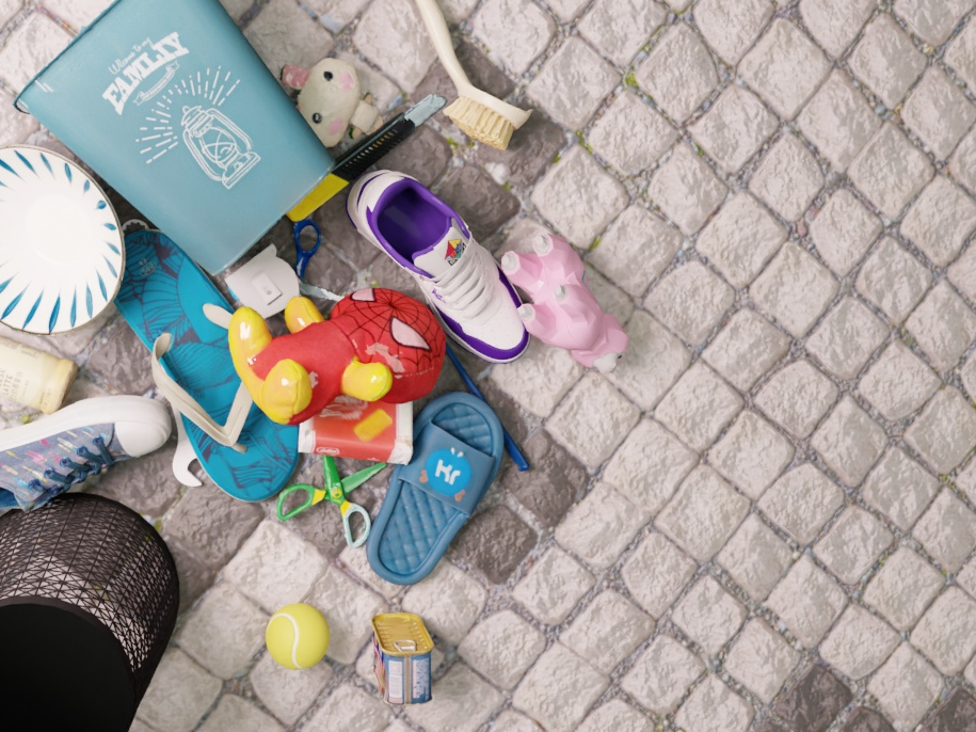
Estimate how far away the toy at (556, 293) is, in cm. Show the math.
Edge pixels: (531, 238), (611, 370)
Physical span ≈ 15.5 cm
Apparent span = sqrt((611 - 531)^2 + (370 - 238)^2) = 154 px
Focal length ≈ 980 px
Depth = focal length * physical span / apparent span = 980 * 15.5 / 154 = 98.6 cm
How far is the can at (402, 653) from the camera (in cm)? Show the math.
Edge pixels: (402, 612), (406, 704)
Physical span ≈ 9.3 cm
Apparent span = sqrt((406 - 402)^2 + (704 - 612)^2) = 92 px
Depth = focal length * physical span / apparent span = 980 * 9.3 / 92 = 99.1 cm
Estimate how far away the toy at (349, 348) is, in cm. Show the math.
Edge pixels: (236, 371), (444, 332)
Physical span ≈ 20.2 cm
Apparent span = sqrt((444 - 236)^2 + (371 - 332)^2) = 212 px
Depth = focal length * physical span / apparent span = 980 * 20.2 / 212 = 93.4 cm
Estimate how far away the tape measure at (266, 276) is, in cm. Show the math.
Edge pixels: (238, 303), (290, 264)
Physical span ≈ 6.4 cm
Apparent span = sqrt((290 - 238)^2 + (303 - 264)^2) = 65 px
Depth = focal length * physical span / apparent span = 980 * 6.4 / 65 = 96.5 cm
